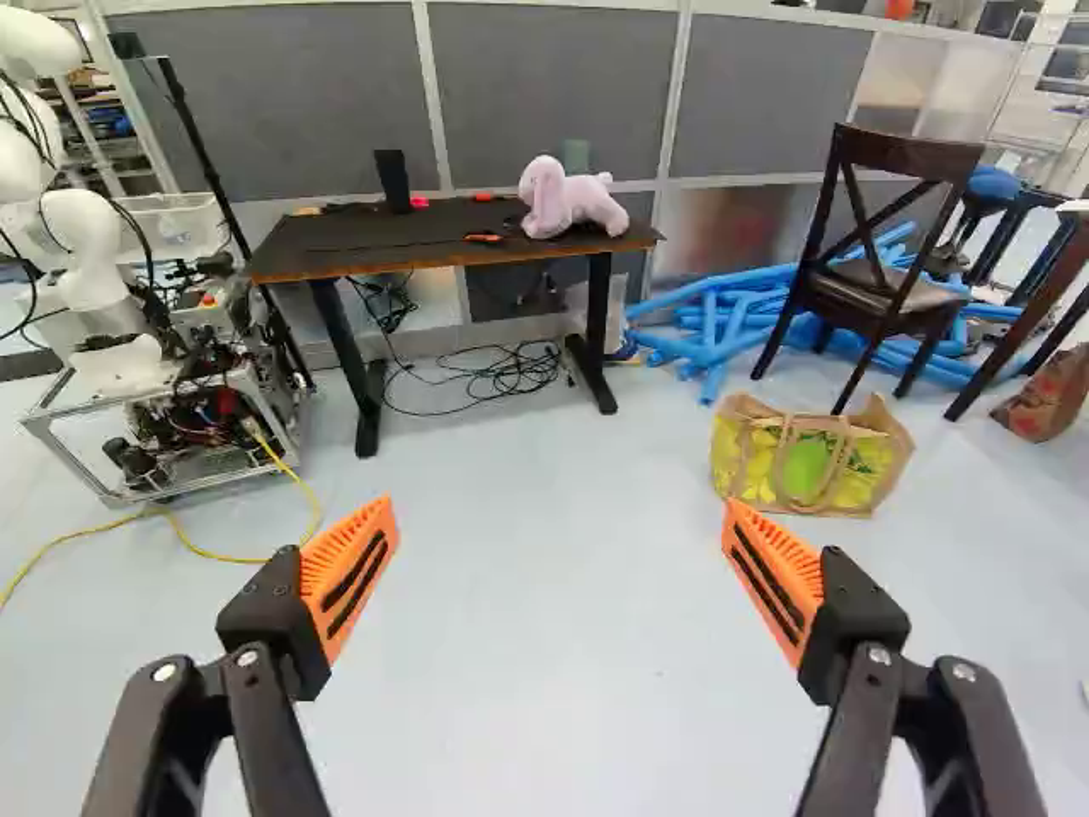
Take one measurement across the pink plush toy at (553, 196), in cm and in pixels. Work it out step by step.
Actual size ~ 25.0 cm
Edge pixels: (519, 198), (610, 194)
Size in pixels = sqrt((610 - 519)**2 + (198 - 194)**2) = 91 px
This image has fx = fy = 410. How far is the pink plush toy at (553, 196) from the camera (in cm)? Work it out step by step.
Distance from the camera = focal length * actual size / size in pixels = 410 * 25.0 / 91 = 112.6 cm
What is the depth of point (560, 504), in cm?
123.9
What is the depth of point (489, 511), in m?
1.215
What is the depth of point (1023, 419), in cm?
146.9
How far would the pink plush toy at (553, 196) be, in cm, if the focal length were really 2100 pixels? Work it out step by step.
Distance from the camera = focal length * actual size / size in pixels = 2100 * 25.0 / 91 = 576.9 cm
